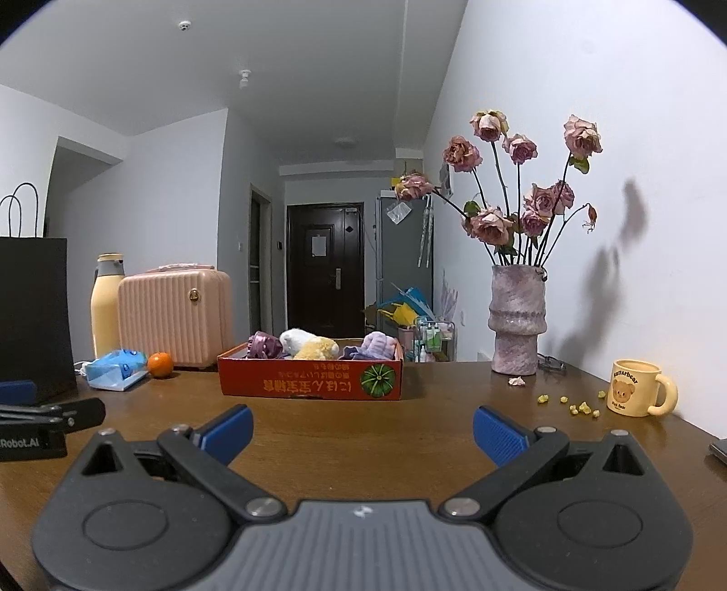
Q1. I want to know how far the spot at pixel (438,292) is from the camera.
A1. It's about 2954 millimeters away.

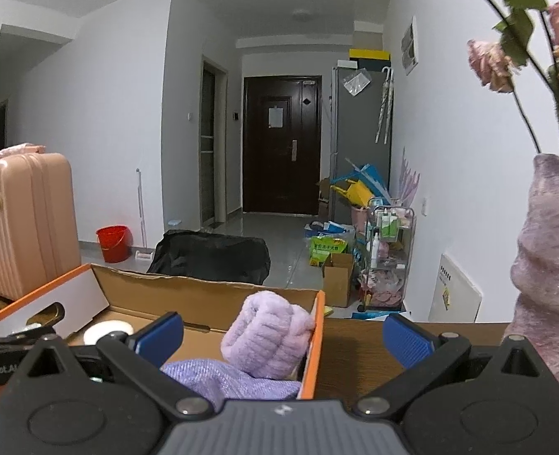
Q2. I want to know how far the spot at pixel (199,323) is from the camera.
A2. It's about 365 millimeters away.

